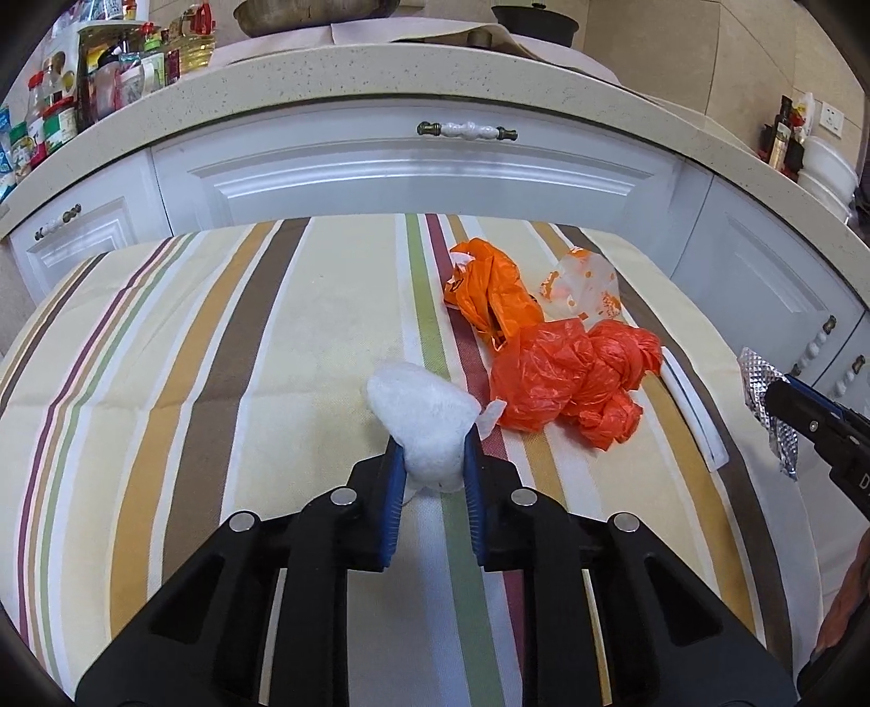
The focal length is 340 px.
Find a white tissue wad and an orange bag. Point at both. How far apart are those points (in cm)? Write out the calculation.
White tissue wad: pixel (430, 416), depth ≈ 11.3 cm
Orange bag: pixel (484, 288), depth ≈ 16.8 cm
Offset in the image plane ≈ 6.0 cm
Depth offset = 16.8 - 11.3 = 5.5 cm
Distance = sqrt(offset in the image plane^2 + depth offset^2) = sqrt(6.0^2 + 5.5^2) = 8.1 cm
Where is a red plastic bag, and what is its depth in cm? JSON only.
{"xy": [557, 369], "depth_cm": 13.5}
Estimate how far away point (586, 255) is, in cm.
20.6
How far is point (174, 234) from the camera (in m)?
0.328
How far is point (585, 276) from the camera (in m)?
0.197
